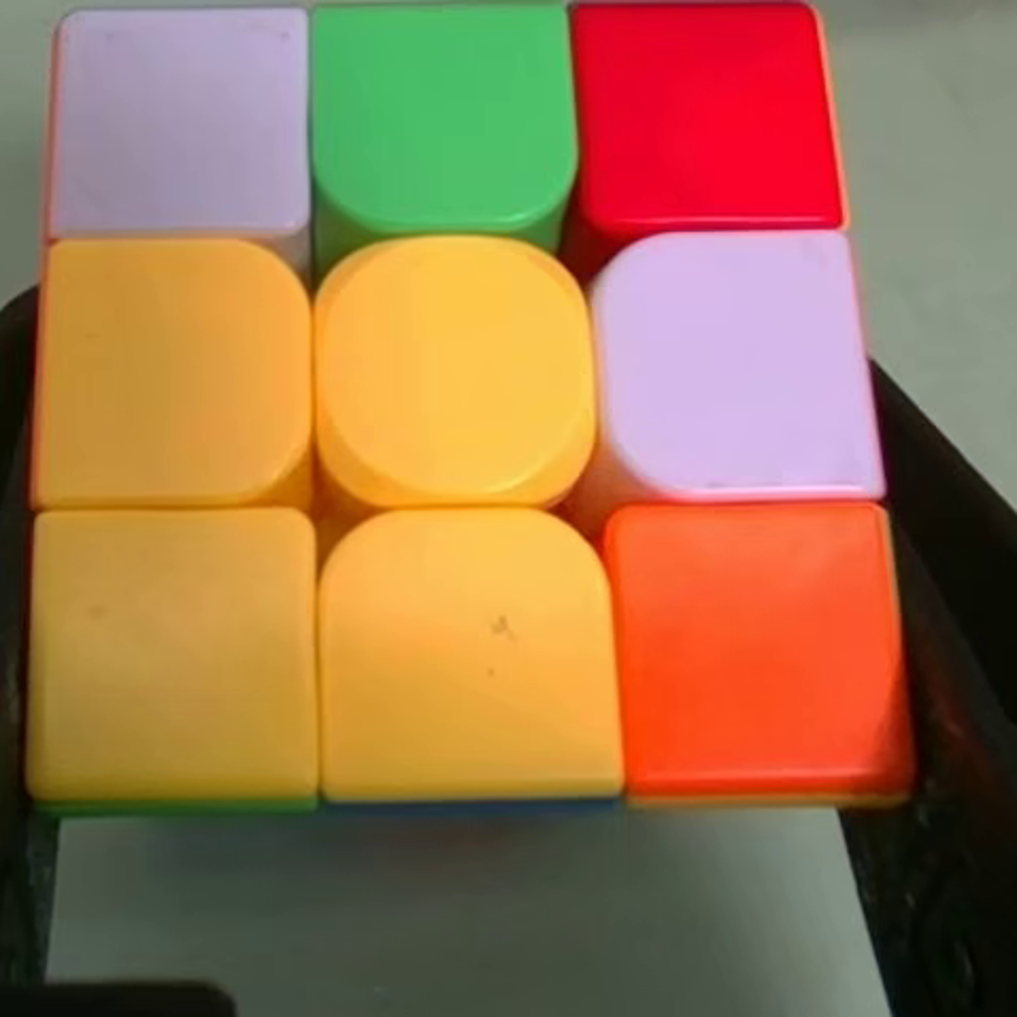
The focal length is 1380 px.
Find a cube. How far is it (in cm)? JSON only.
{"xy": [454, 401], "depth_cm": 9.7}
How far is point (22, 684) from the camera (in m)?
0.092
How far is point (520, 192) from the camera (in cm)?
10.2
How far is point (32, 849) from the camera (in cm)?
9.4
